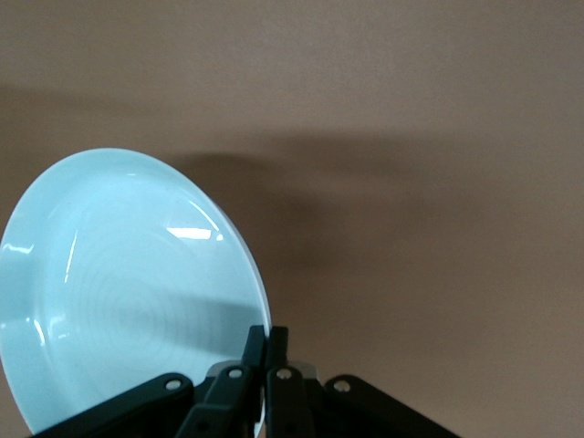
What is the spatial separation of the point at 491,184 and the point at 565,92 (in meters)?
0.081

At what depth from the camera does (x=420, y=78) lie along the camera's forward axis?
0.262 meters

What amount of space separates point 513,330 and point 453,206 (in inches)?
5.52

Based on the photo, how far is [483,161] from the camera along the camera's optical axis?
0.279 metres

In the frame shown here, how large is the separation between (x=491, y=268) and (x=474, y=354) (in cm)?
9.3

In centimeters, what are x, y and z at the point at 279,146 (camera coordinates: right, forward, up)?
(-1.2, 28.6, 6.0)

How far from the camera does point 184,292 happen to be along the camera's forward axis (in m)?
0.184

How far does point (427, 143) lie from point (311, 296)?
167mm

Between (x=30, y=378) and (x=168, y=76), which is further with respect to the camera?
(x=168, y=76)

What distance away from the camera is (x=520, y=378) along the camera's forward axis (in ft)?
1.130

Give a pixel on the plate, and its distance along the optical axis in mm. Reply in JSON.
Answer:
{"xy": [128, 301], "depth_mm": 194}

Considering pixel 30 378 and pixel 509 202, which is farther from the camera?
pixel 509 202

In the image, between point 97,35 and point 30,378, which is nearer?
point 30,378

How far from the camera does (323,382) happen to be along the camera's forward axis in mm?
362

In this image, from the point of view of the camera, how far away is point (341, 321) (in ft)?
1.106

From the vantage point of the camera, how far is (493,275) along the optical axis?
0.311m

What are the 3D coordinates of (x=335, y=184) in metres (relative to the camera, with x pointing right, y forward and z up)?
(0.034, 0.294, 0.030)

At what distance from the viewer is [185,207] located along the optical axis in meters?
0.173
